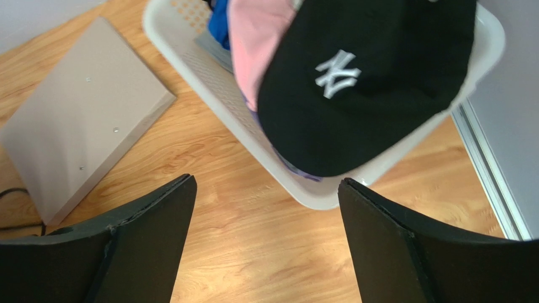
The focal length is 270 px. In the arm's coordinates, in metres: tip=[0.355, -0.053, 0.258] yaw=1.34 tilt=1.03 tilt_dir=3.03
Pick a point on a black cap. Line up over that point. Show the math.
Black cap: at (367, 82)
Spot straight below the gripper: (295, 184)
Error right in the image ≈ 0.067 m
Error up in the image ≈ 0.079 m
Image right, in the arm's axes = (cos(yaw), sin(yaw)) = (cos(1.34), sin(1.34)) = (0.229, 0.973)
Image up, in the arm's axes = (-sin(yaw), cos(yaw)) = (-0.973, 0.229)
Move = error right × image right + error up × image up = 0.067 × (0.229, 0.973) + 0.079 × (-0.973, 0.229) = (-0.062, 0.083) m
Target = tip + move = (0.355, -0.053) + (-0.062, 0.083) = (0.293, 0.030) m
Length of the move = √((-0.062)² + 0.083²) = 0.104 m
Lined up to begin with (within 0.02 m)? 0.104 ≥ 0.02, so no
